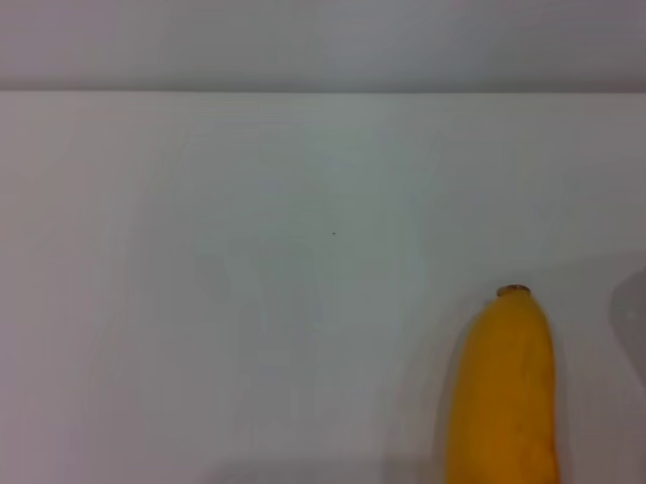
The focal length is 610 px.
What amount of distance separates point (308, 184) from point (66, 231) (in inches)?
5.64

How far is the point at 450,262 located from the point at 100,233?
0.199 metres

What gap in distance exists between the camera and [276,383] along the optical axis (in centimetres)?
29.9

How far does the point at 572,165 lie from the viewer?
15.54 inches

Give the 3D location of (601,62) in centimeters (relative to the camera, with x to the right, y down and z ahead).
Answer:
(20.3, -13.1, 44.4)

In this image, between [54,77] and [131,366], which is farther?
[54,77]

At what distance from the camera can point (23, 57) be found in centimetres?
40.8

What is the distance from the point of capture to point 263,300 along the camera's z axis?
1.074 feet

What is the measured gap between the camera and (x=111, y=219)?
1.176 ft

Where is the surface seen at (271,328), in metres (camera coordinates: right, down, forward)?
(-0.023, 0.043, 0.317)

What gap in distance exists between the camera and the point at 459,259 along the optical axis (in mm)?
347

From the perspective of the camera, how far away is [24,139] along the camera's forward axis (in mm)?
397

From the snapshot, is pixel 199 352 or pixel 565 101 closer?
pixel 199 352

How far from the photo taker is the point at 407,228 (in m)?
0.360

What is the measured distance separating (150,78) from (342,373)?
0.256 metres

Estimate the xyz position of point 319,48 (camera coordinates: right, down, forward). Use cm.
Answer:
(0.2, -13.2, 41.5)

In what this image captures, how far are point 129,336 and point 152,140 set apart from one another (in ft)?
0.472

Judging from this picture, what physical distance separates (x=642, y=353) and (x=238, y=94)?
29.5cm

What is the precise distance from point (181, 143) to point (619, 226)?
273 mm

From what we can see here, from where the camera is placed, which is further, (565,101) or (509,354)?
(565,101)

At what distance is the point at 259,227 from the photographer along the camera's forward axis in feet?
1.172
